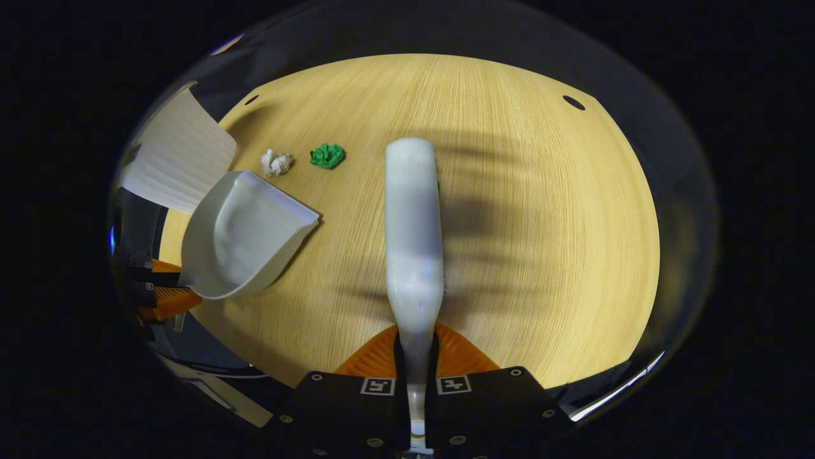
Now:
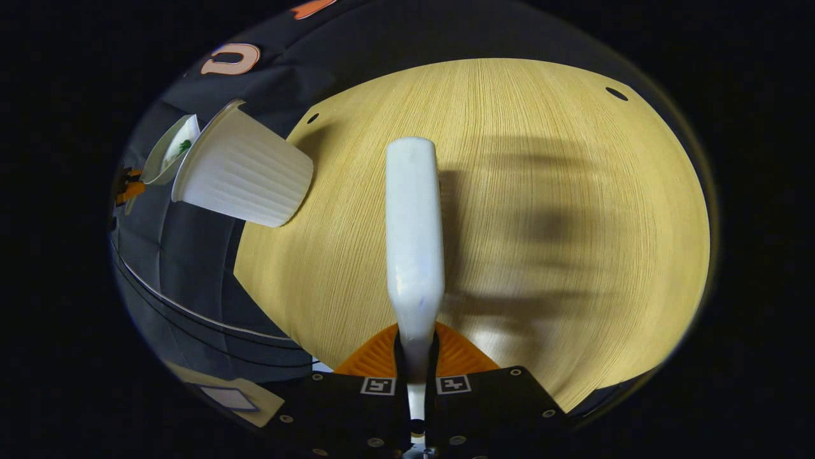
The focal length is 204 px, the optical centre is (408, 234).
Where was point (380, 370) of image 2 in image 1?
on the gripper
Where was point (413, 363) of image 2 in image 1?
on the gripper
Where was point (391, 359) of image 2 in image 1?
on the gripper
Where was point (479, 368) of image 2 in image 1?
on the gripper
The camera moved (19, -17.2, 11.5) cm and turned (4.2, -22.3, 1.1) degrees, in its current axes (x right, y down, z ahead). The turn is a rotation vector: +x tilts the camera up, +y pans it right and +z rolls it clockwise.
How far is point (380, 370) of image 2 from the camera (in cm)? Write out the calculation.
Same point in image 1: it moves with the camera, so can't triangulate
Estimated depth: about 7.8 cm
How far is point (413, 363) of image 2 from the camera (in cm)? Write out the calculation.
Same point in image 1: it moves with the camera, so can't triangulate
Estimated depth: about 9.6 cm
